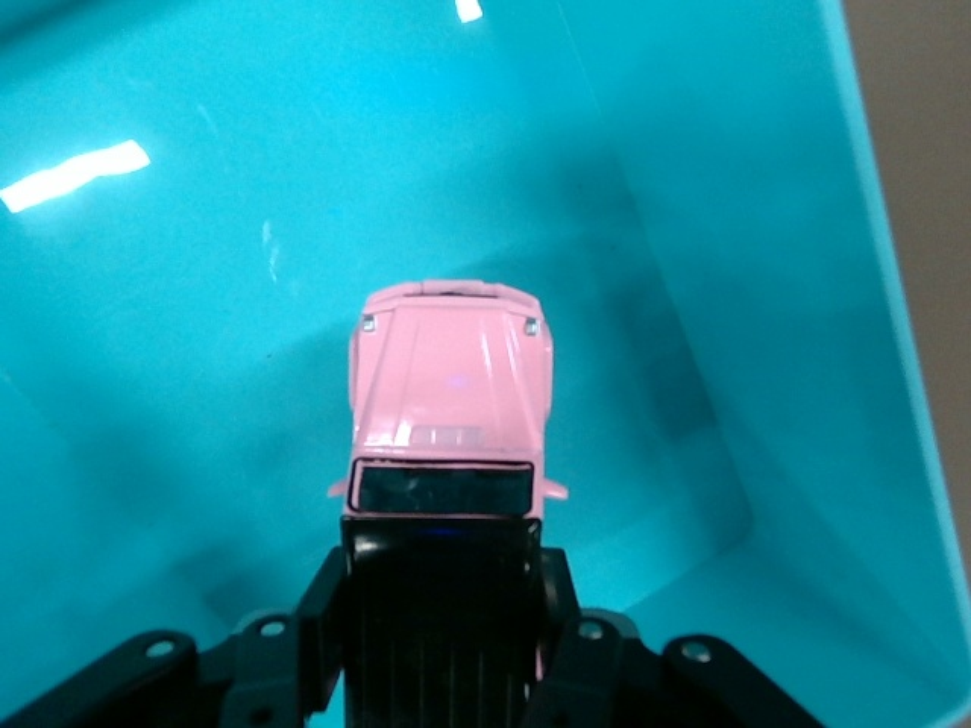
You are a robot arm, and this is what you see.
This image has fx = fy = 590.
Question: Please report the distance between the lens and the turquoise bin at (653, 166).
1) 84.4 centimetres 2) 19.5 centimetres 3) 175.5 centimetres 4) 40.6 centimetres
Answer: 2

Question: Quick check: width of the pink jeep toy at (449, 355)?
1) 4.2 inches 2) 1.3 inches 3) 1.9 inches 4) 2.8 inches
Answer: 3

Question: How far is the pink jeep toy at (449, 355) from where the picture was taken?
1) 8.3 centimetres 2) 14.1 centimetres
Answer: 2

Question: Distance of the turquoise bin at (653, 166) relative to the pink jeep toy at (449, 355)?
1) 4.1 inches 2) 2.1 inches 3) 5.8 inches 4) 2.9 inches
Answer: 1

